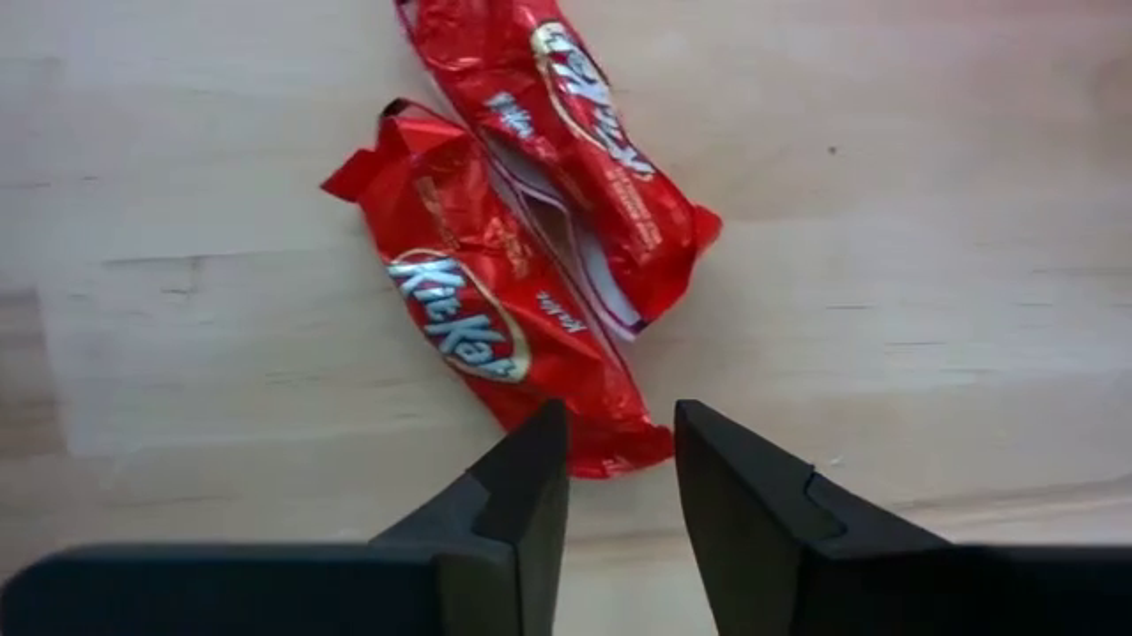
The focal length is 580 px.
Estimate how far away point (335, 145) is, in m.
0.127
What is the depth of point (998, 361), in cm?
14.6
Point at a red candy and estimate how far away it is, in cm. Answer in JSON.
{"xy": [497, 311], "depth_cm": 11.4}
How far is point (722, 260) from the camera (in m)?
0.137
